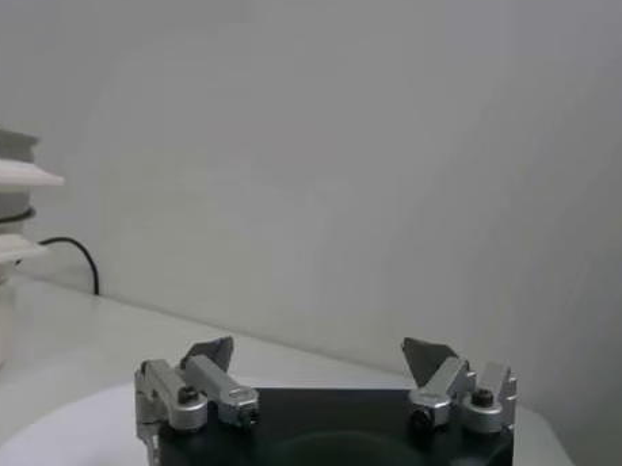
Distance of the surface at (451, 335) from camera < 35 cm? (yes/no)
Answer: no
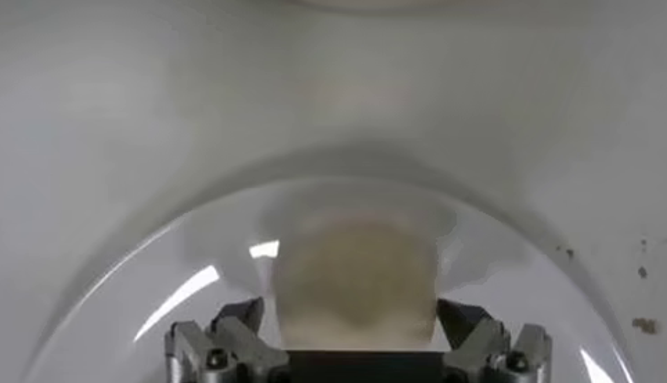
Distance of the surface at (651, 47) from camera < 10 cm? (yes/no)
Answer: no
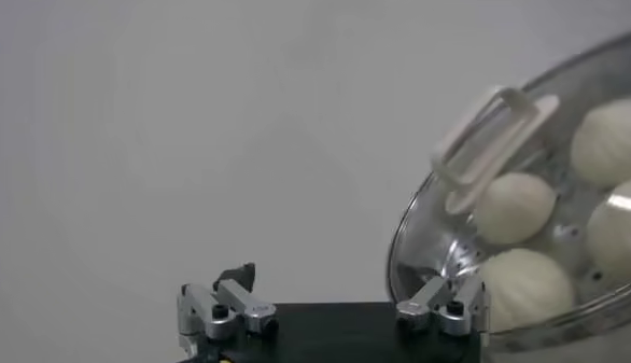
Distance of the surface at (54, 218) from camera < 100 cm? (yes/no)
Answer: yes
